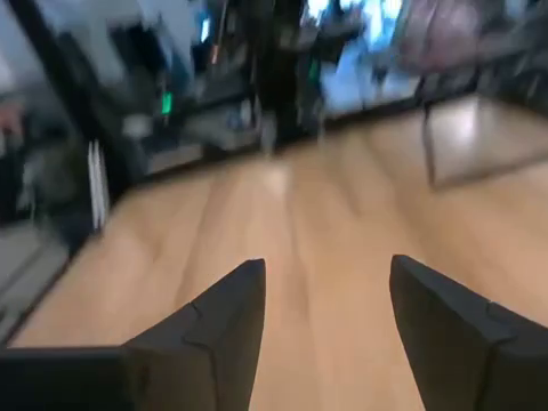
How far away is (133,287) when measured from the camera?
440mm

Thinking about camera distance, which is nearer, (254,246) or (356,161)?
(254,246)

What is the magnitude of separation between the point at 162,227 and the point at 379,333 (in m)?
0.39

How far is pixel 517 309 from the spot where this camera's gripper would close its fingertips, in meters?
0.22

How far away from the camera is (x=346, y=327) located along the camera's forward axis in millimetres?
290

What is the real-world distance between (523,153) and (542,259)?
207 mm

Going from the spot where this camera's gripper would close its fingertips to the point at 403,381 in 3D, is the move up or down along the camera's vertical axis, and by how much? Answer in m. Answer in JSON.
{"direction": "down", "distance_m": 0.096}

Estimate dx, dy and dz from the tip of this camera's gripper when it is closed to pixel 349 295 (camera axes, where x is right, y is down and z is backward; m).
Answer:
(0.050, 0.059, -0.212)

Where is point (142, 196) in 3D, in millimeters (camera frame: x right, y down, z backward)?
(-248, -16, -715)

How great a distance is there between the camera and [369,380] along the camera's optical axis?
0.800 ft

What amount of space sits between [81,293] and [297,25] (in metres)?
0.46

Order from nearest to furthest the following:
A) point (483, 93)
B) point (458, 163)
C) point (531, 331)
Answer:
1. point (531, 331)
2. point (458, 163)
3. point (483, 93)

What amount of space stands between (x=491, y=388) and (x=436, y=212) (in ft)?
1.17

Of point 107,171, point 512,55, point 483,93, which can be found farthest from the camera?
point 107,171

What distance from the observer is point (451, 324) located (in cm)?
7.0

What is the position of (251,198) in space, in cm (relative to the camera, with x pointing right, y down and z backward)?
(-3.2, -1.1, -56.0)

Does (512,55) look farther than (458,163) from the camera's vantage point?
No

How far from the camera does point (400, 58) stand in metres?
0.48

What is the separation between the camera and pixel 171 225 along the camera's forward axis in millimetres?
562

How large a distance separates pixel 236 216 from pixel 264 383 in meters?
0.28

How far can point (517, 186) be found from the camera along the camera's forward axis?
0.38m

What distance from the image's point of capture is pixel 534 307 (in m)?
0.25

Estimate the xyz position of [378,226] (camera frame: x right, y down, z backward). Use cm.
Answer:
(11.4, 2.3, -39.8)

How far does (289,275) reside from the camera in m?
0.37

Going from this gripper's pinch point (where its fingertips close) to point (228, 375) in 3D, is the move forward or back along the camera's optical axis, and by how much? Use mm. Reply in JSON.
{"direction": "back", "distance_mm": 42}

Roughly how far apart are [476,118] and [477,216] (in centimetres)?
28.6

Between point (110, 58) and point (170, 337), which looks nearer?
point (170, 337)
